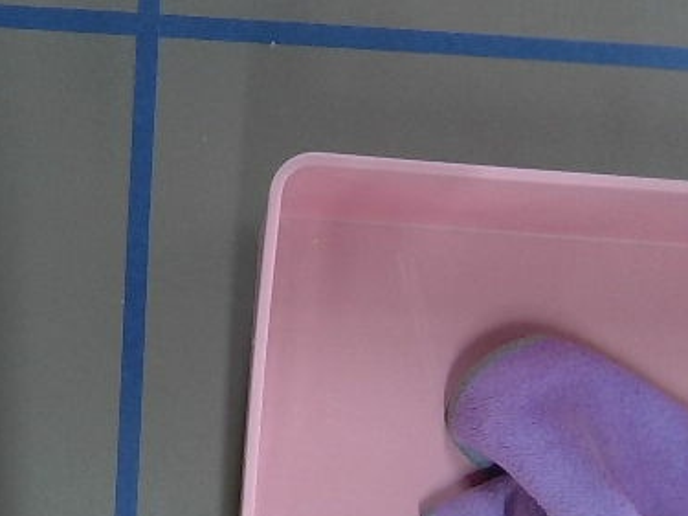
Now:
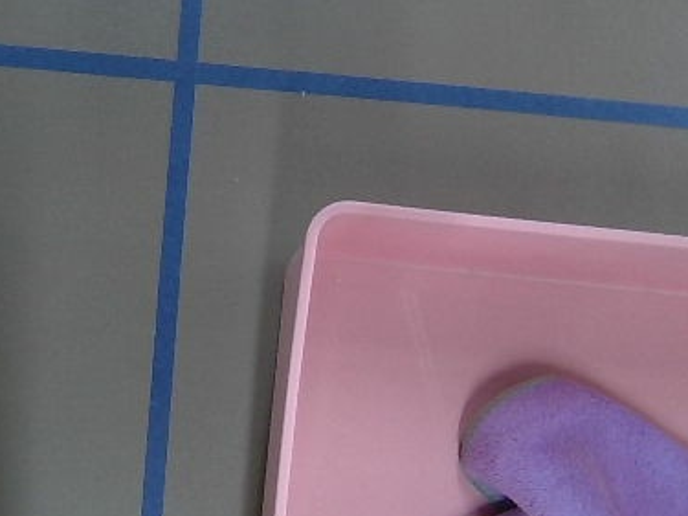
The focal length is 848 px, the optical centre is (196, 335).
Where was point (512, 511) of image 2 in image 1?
[502, 477]
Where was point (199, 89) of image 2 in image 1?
[162, 42]
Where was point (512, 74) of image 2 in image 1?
[494, 17]
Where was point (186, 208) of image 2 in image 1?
[152, 170]
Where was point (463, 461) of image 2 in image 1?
[449, 427]
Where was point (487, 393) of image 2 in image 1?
[473, 355]
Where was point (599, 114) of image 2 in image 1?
[586, 57]
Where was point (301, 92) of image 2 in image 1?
[270, 43]
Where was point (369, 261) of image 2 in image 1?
[347, 220]
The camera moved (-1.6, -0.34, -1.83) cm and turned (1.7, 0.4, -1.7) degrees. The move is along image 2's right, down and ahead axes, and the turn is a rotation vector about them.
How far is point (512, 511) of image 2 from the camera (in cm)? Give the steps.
Match in image 1: (502, 477)
Lens distortion: small
Without the rotation = (502, 477) rotated by (-1.7, -0.4, 1.7) degrees = (492, 512)
Disparity in x = 492 − 512 = -20 px
Pixels from centre = 492 − 196 = 296 px
Depth = (focal length × move right − pixels from centre × move ahead) / disparity = (848 × (-1.6) − 296 × (-1.83)) / (-20) = (-1356.8 − (-541.68)) / (-20) = -815.12 / (-20) = 40.8 cm
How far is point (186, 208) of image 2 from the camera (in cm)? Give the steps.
Match in image 1: (152, 170)
Lens distortion: small
Without the rotation = (152, 170) rotated by (-1.7, -0.4, 1.7) degrees = (151, 195)
Disparity in x = 151 − 186 = -35 px
Pixels from centre = 151 − 196 = -45 px
Depth = (focal length × move right − pixels from centre × move ahead) / disparity = (848 × (-1.6) − (-45) × (-1.83)) / (-35) = (-1356.8 − 82.35) / (-35) = -1439.15 / (-35) = 41.1 cm
